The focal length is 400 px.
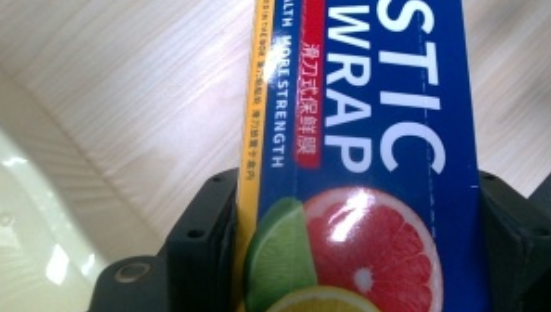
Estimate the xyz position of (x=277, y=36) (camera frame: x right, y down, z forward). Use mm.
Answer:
(1, -28, 98)

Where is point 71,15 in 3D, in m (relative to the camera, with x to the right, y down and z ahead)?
(-0.149, -0.103, 0.314)

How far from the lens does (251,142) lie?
88 millimetres

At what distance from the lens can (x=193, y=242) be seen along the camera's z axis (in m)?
0.071

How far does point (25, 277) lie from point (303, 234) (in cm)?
30.1

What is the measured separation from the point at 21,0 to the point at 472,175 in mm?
339

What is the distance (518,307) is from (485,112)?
12.61 inches

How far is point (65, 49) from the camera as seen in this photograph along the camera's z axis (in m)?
0.313

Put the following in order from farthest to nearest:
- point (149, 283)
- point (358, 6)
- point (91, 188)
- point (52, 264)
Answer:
point (52, 264)
point (91, 188)
point (358, 6)
point (149, 283)

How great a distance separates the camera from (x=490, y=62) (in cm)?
35.1

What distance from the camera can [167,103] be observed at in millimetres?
319

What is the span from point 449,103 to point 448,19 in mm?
27

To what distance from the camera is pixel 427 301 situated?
0.075m

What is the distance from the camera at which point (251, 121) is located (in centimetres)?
9.0

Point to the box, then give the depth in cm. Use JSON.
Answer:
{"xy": [362, 162], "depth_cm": 8.6}

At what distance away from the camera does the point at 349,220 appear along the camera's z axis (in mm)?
81

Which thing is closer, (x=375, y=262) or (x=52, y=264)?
(x=375, y=262)

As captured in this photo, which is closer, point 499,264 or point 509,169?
point 499,264
